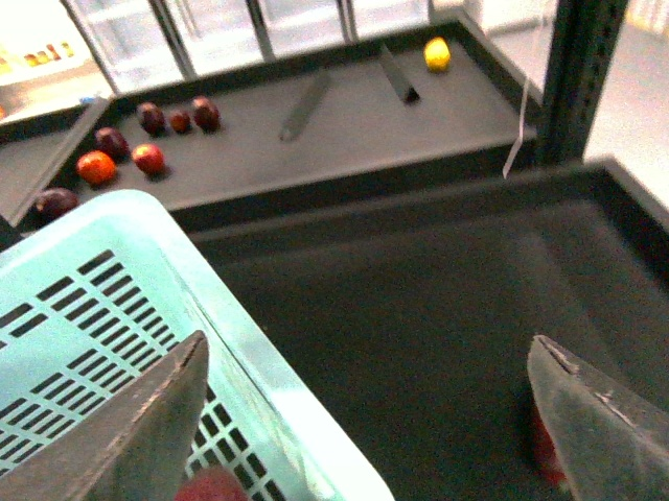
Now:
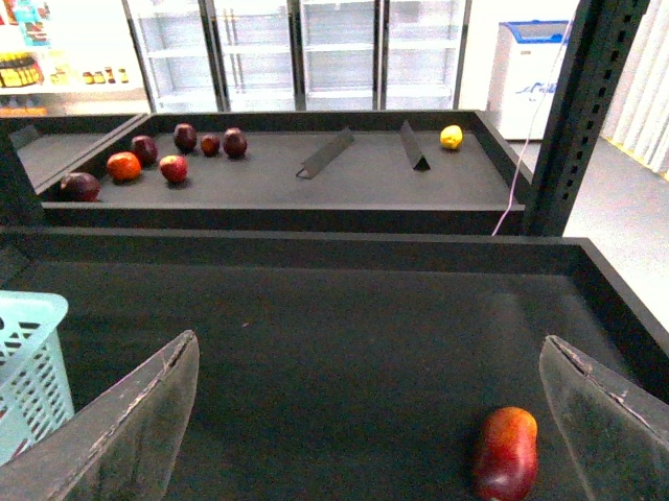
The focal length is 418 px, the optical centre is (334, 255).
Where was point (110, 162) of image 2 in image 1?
[80, 167]
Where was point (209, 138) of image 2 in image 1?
[178, 114]
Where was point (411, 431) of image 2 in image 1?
[462, 417]
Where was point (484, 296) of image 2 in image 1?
[508, 244]
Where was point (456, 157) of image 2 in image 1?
[446, 77]
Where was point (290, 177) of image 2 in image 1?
[273, 142]
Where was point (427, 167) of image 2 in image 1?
[417, 98]
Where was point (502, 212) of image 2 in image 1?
[512, 144]
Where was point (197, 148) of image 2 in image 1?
[167, 128]
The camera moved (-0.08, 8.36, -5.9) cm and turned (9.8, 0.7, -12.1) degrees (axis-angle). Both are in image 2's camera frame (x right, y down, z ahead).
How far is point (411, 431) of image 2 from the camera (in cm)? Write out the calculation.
Same point in image 1: (462, 417)
Lens distortion: small
With the camera's turn undone = (462, 417) rotated by (-9.8, -0.7, 12.1) degrees = (420, 531)
Disparity in y = 531 - 431 = 100 px
Pixels from centre = 531 - 255 = 276 px
Depth = (focal length * move down - pixels from centre * move ahead) / disparity = (418 * 8.36 - 276 * (-5.9)) / 100 = (3494.48 - (-1628.4)) / 100 = 5122.88 / 100 = 51.2 cm
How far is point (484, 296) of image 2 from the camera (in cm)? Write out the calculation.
Same point in image 1: (508, 244)
Lens distortion: small
With the camera's turn undone = (508, 244) rotated by (-9.8, -0.7, 12.1) degrees = (496, 352)
Disparity in y = 352 - 296 = 56 px
Pixels from centre = 352 - 255 = 97 px
Depth = (focal length * move down - pixels from centre * move ahead) / disparity = (418 * 8.36 - 97 * (-5.9)) / 56 = (3494.48 - (-572.3)) / 56 = 4066.78 / 56 = 72.6 cm
